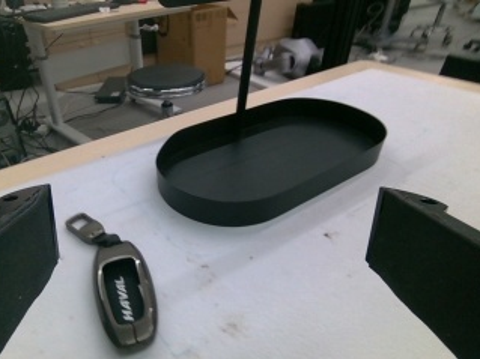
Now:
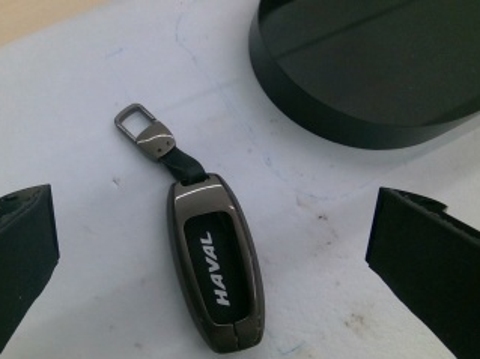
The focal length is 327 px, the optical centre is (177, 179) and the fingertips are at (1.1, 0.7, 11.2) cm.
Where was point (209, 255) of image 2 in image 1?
[120, 289]
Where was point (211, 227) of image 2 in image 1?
[123, 273]
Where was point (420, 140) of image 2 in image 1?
[267, 217]
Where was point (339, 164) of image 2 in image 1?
[215, 236]
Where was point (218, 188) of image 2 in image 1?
[128, 246]
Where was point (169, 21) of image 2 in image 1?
[108, 174]
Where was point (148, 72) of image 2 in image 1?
[92, 198]
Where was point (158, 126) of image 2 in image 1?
[94, 222]
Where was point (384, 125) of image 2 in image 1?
[242, 203]
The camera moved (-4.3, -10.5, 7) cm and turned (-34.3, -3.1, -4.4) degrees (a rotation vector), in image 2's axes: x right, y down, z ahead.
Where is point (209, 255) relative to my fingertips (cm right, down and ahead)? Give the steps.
Same point in image 1: (120, 289)
Lens distortion: small
Corrected for the turn = (120, 289) rotated by (34.3, 3.1, 4.4) degrees = (139, 83)
Parallax in y = 83 − 255 = -172 px
Pixels from centre = 83 − 179 = -96 px
Depth = (focal length × move down − pixels from centre × move ahead) / parallax = (327 × (-10.5) − (-96) × 7) / (-172) = (-3433.5 − (-672)) / (-172) = -2761.5 / (-172) = 16.1 cm
Right of the camera = (x − centre x) × depth / focal length = (209 − 177) × 16.1 / 327 = 1.6 cm
Down from the camera = (y − centre y) × depth / focal length = (255 − 179) × 16.1 / 327 = 3.7 cm
From the fingertips = (right, down, depth) − fingertips = (1.6, 3.7, 16.1) − (1.1, 0.7, 11.2) = (0.5, 3.0, 4.9) cm
Between the fingers? no
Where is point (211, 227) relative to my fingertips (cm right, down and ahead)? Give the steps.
Same point in image 1: (123, 273)
Lens distortion: small
Corrected for the turn = (123, 273) rotated by (34.3, 3.1, 4.4) degrees = (142, 67)
Parallax in y = 67 − 227 = -160 px
Pixels from centre = 67 − 179 = -112 px
Depth = (focal length × move down − pixels from centre × move ahead) / parallax = (327 × (-10.5) − (-112) × 7) / (-160) = (-3433.5 − (-784)) / (-160) = -2649.5 / (-160) = 16.6 cm
Right of the camera = (x − centre x) × depth / focal length = (211 − 177) × 16.6 / 327 = 1.7 cm
Down from the camera = (y − centre y) × depth / focal length = (227 − 179) × 16.6 / 327 = 2.4 cm
From the fingertips = (right, down, depth) − fingertips = (1.7, 2.4, 16.6) − (1.1, 0.7, 11.2) = (0.6, 1.7, 5.4) cm
Between the fingers? no
